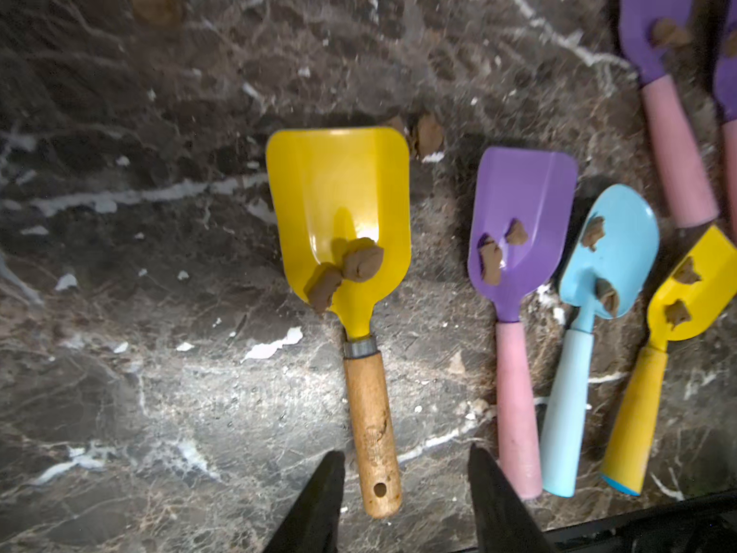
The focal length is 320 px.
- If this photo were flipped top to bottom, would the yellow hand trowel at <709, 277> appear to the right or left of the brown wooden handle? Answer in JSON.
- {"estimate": "right"}
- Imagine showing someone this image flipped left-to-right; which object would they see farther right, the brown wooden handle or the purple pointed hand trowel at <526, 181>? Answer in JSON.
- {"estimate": "the brown wooden handle"}
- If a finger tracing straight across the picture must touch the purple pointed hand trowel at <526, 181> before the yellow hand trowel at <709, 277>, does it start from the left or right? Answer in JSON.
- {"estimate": "left"}
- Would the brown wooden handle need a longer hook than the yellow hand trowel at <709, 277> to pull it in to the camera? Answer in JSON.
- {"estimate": "no"}
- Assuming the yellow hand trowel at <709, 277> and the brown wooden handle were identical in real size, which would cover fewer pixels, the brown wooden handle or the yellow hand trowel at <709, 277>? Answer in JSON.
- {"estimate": "the yellow hand trowel"}
